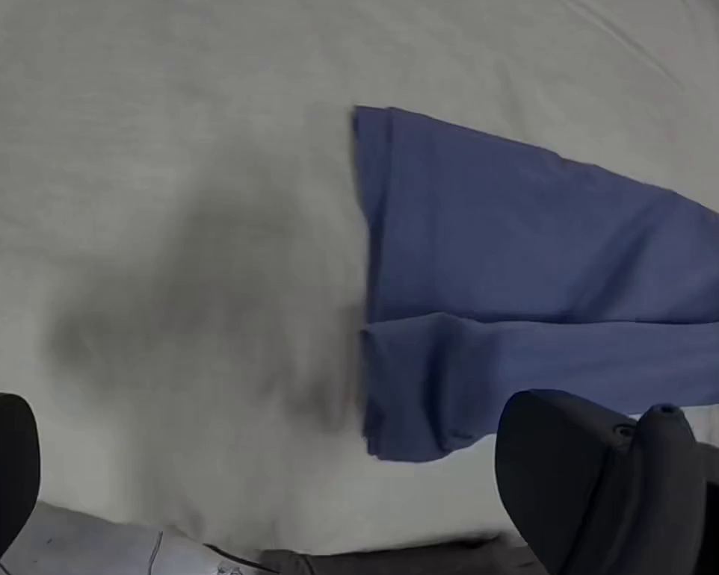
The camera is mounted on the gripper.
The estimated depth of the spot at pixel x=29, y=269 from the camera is 15.0 centimeters.
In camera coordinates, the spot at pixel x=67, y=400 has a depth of 14.4 centimeters.
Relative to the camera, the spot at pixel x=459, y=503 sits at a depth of 19.9 centimeters.
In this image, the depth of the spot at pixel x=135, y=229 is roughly 16.9 centimeters.
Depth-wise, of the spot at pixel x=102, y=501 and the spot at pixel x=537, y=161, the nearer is the spot at pixel x=102, y=501.
